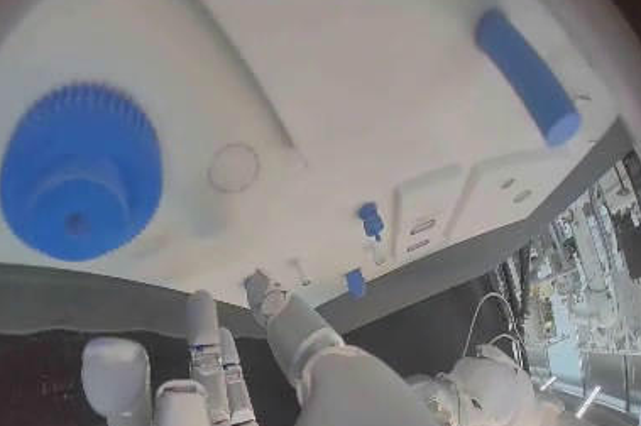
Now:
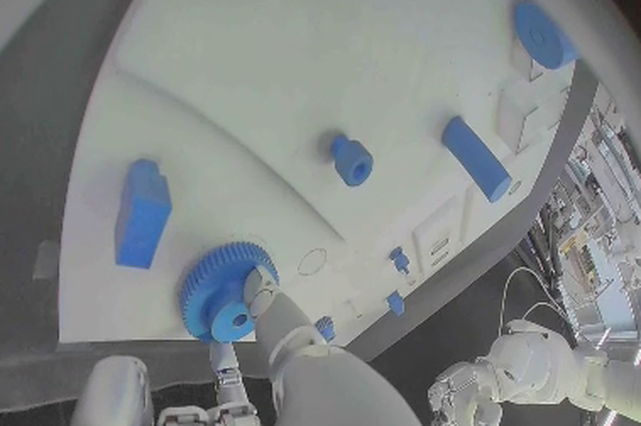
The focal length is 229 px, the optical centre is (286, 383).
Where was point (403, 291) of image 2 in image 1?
[367, 272]
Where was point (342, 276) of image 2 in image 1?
[286, 215]
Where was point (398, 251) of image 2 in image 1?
[371, 208]
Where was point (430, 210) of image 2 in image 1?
[425, 166]
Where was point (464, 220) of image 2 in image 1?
[458, 207]
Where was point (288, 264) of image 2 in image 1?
[192, 161]
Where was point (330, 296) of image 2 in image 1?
[268, 242]
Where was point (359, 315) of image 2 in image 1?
[309, 284]
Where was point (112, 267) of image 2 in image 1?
out of view
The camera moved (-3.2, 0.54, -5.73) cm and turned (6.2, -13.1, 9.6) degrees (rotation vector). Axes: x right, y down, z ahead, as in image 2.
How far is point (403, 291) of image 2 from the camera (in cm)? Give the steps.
Same point in image 1: (367, 272)
Lens distortion: too large to triangulate
Depth by eye ≈ 30.3 cm
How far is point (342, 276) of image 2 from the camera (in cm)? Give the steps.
Same point in image 1: (286, 215)
Lens distortion: too large to triangulate
Depth by eye ≈ 19.0 cm
